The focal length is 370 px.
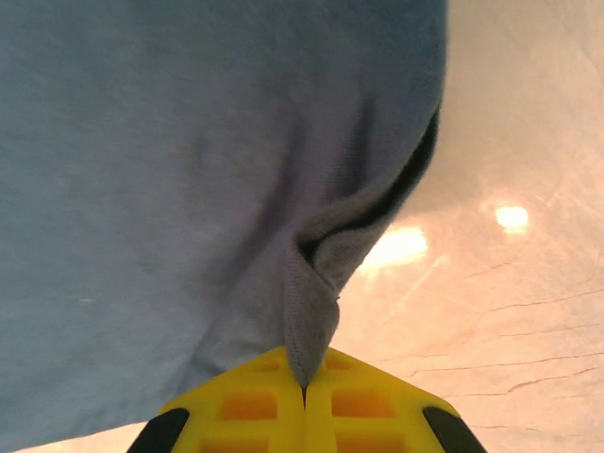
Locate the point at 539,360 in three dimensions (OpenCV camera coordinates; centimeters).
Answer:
(8.1, 4.4, 12.3)

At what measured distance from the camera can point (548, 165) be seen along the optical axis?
9.0cm

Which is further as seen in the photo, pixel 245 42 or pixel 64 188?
pixel 64 188

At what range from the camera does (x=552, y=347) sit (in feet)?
0.392

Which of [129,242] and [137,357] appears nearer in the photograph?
[129,242]

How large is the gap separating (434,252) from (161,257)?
8.3 centimetres

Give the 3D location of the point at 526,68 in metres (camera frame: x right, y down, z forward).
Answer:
(0.049, -0.035, 0.079)

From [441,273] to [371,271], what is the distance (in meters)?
0.020

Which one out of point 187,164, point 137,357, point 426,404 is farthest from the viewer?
point 137,357

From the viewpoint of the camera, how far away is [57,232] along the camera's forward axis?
11.7cm

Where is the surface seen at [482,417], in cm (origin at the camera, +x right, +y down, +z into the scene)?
(7.2, 7.4, 14.3)

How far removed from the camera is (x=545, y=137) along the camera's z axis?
0.086 m

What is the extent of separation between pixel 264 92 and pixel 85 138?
0.051m

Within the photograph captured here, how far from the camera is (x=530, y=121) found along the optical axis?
0.278 ft

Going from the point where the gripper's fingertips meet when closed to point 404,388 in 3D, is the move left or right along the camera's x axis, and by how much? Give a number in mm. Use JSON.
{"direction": "right", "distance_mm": 18}

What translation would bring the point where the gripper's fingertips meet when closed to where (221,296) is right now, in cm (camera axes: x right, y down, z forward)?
(-2.7, -1.2, 3.3)

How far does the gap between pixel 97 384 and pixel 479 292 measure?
158mm

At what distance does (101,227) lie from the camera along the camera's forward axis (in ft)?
0.375

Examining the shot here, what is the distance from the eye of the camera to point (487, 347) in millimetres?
123

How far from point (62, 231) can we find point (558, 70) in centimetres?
14.1

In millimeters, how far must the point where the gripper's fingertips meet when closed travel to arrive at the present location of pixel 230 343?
46

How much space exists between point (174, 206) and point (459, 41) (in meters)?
0.082

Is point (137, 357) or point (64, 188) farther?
point (137, 357)

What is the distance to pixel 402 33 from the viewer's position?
0.077 m

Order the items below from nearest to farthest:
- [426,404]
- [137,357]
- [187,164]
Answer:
[426,404], [187,164], [137,357]

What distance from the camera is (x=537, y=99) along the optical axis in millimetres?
82

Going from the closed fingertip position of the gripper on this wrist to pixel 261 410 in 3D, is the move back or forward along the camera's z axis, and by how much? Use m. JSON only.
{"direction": "back", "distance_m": 0.022}
